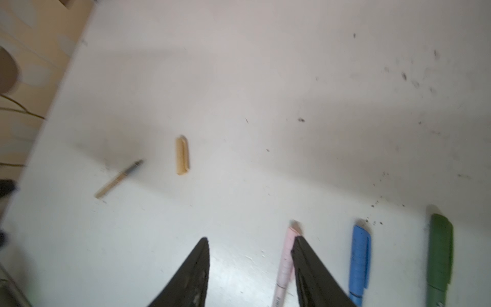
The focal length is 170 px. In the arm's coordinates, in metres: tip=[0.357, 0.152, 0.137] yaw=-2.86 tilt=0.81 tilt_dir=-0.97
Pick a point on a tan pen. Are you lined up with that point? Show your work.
Tan pen: pixel (130, 170)
Where the gripper would land if lowered straight down: (282, 223)
Offset right in the picture ≈ -0.271 m
Offset up in the picture ≈ 0.079 m
Picture right, in the arm's axes = (cos(yaw), sin(yaw)) = (cos(-2.86), sin(-2.86)) = (-0.961, -0.278)
Picture up, in the arm's axes = (-sin(yaw), cos(yaw)) = (0.278, -0.961)
Move = offset right × picture right + offset up × picture up = -0.271 × (-0.961, -0.278) + 0.079 × (0.278, -0.961) = (0.282, -0.001) m
New position = tip + move = (0.357, 0.152) + (0.282, -0.001) = (0.639, 0.151) m
Distance to move = √(0.282² + (-0.001)²) = 0.282 m
Lined up (within 0.02 m)? 0.282 ≥ 0.02, so no
